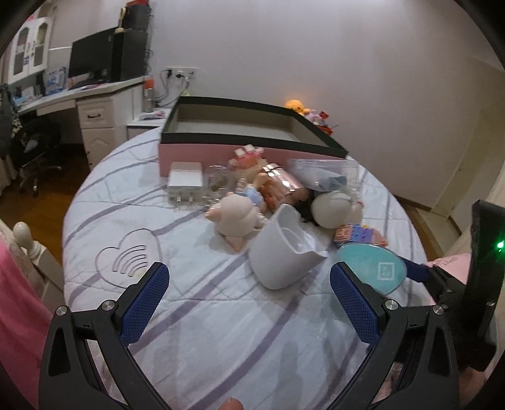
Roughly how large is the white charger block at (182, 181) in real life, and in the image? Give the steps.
True span ≈ 3.9 cm
Edge pixels: (167, 181), (203, 182)
Span in pixels = √((203 − 167)² + (182 − 181)²) = 36 px
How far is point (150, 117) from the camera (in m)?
1.103
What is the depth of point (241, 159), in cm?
21.9
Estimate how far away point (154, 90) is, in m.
1.152
